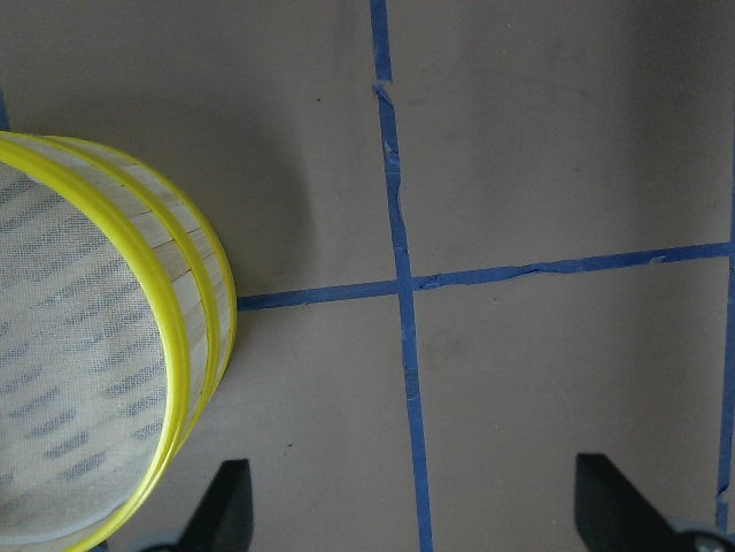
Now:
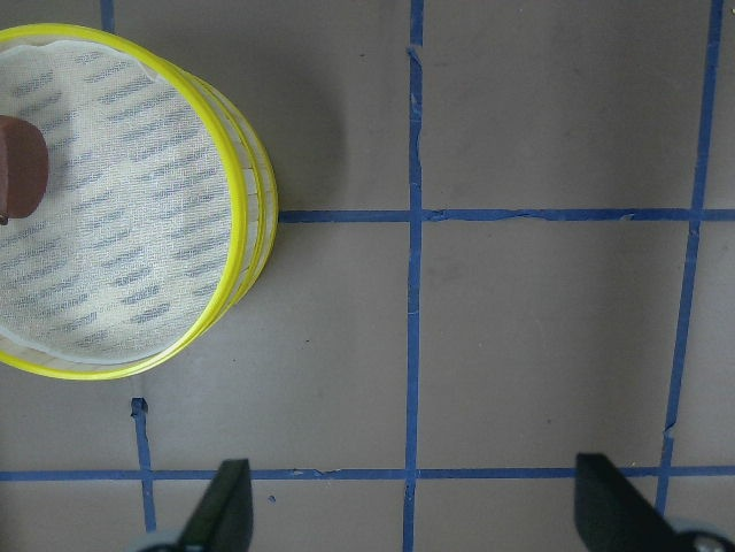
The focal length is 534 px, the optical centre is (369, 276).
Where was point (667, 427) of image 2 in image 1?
[720, 491]
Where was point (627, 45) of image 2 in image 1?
[641, 56]
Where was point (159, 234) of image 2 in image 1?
[78, 369]
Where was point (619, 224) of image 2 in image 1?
[648, 270]
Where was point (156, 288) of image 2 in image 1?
[85, 435]
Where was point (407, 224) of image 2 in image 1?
[395, 297]
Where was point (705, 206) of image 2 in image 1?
out of view
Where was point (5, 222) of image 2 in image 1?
out of view
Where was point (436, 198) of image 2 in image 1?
[427, 262]
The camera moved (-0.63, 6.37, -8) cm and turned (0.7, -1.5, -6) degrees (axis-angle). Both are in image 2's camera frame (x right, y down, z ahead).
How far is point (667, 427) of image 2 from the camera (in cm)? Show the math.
Same point in image 1: (720, 491)
Lens distortion: small
Corrected for the turn = (720, 491) rotated by (-0.7, 1.5, 6) degrees = (717, 540)
Shift in y = 540 - 427 = 113 px
Pixels from centre = 540 - 276 = 264 px
Depth = (focal length * move down - pixels from centre * move ahead) / shift = (534 * 6.37 - 264 * (-8)) / 113 = (3401.58 - (-2112)) / 113 = 5513.58 / 113 = 48.8 cm
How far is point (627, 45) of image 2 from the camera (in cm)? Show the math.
Same point in image 1: (641, 56)
Lens distortion: small
Corrected for the turn = (641, 56) rotated by (-0.7, 1.5, 6) degrees = (679, 91)
Shift in x = 679 - 627 = 52 px
Pixels from centre = 679 - 369 = 310 px
Depth = (focal length * move right - pixels from centre * move ahead) / shift = (534 * (-0.63) - 310 * (-8)) / 52 = (-336.42 - (-2480)) / 52 = 2143.58 / 52 = 41.2 cm
